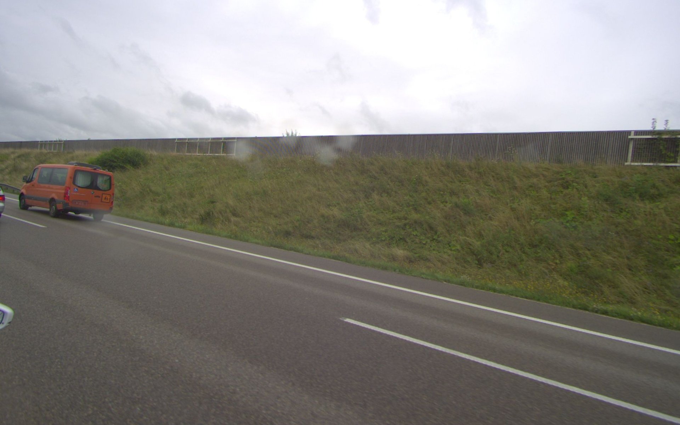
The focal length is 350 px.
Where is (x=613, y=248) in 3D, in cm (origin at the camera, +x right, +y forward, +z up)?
(1108, 1422, -102)

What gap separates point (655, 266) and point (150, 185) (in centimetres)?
3554

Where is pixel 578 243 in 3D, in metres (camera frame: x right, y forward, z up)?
(9.81, 14.45, -0.86)

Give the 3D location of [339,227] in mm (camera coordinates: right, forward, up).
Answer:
(-89, 19949, -275)

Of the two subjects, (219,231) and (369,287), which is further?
(219,231)

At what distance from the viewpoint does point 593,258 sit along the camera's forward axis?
1390 cm

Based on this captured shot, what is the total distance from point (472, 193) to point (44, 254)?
18.3 metres

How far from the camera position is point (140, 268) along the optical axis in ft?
24.3

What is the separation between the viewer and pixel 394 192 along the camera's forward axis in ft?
71.5

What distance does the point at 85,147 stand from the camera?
54.4 m

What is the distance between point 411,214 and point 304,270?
10.8 meters

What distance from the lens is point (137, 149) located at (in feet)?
127

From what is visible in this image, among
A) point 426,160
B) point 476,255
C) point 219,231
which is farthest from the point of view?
point 426,160

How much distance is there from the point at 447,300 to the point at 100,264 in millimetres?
7643

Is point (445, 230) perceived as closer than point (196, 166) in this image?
Yes

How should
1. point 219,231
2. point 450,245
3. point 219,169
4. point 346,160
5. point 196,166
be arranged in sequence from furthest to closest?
point 196,166 → point 219,169 → point 346,160 → point 219,231 → point 450,245

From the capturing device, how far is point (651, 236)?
14209 mm

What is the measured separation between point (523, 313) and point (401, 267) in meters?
5.74

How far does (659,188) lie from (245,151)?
1247 inches

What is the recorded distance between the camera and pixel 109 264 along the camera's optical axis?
7258 millimetres

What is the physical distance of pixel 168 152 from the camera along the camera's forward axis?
42637 mm

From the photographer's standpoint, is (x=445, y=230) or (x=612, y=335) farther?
(x=445, y=230)

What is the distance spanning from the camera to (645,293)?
40.0 ft
